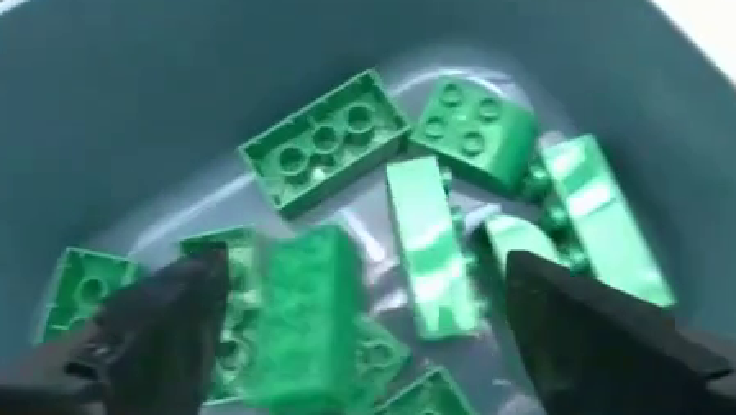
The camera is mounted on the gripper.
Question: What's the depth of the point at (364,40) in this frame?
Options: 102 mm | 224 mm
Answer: 224 mm

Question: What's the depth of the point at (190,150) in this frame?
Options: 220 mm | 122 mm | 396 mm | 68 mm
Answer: 220 mm

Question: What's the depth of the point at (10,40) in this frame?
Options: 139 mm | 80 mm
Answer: 139 mm

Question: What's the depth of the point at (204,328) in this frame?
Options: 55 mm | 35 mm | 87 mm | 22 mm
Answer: 87 mm

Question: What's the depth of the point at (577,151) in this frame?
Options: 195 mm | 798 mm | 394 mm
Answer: 195 mm

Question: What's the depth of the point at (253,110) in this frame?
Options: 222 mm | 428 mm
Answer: 222 mm

